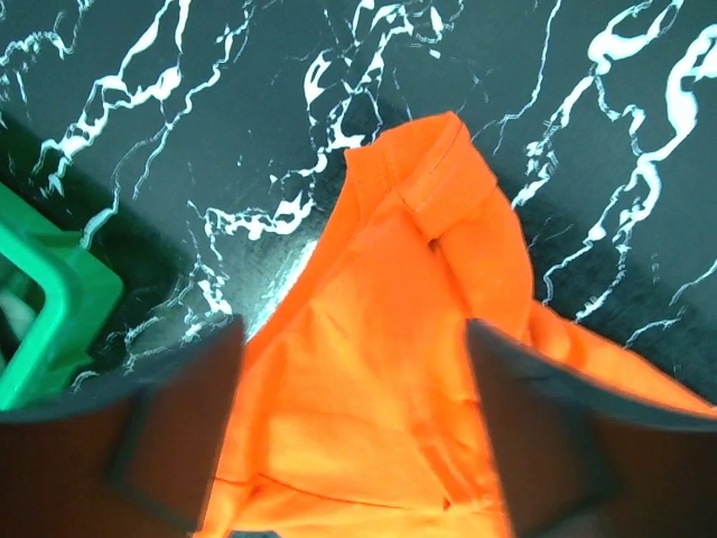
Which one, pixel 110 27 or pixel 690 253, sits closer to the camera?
pixel 690 253

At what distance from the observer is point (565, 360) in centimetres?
21.0

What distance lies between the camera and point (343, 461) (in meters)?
0.223

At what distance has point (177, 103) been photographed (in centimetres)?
25.1

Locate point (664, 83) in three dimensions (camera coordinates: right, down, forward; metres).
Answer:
(0.149, -0.093, 0.211)

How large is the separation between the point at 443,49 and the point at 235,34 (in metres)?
0.115

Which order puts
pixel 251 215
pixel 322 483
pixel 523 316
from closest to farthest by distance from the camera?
pixel 523 316 → pixel 322 483 → pixel 251 215

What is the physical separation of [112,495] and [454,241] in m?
0.166

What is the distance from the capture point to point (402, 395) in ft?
0.723

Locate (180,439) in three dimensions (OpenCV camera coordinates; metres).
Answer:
(-0.041, 0.038, 0.098)

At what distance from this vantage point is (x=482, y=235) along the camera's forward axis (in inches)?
8.00

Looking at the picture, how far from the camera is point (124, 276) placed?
265mm

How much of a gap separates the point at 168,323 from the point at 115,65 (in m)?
0.156

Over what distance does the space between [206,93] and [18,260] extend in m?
0.129

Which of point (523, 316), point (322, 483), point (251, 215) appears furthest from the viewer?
point (251, 215)

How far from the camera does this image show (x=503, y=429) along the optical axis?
112mm

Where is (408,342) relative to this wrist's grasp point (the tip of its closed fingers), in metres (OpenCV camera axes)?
(0.026, 0.015, 0.068)

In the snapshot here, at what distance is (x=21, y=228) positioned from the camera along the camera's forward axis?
0.699 ft

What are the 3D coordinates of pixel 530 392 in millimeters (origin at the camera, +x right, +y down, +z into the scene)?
(37, 26, 94)

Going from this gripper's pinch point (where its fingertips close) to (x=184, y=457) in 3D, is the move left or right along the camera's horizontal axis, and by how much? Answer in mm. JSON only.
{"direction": "left", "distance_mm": 39}

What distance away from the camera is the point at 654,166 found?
0.214m

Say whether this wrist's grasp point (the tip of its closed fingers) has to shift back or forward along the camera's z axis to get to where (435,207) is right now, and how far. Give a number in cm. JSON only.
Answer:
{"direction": "forward", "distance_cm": 5.3}

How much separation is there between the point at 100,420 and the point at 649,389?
9.06 inches

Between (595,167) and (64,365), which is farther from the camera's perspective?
(64,365)

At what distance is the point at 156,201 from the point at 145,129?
4.2 cm

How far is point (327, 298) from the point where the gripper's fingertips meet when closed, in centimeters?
7.2
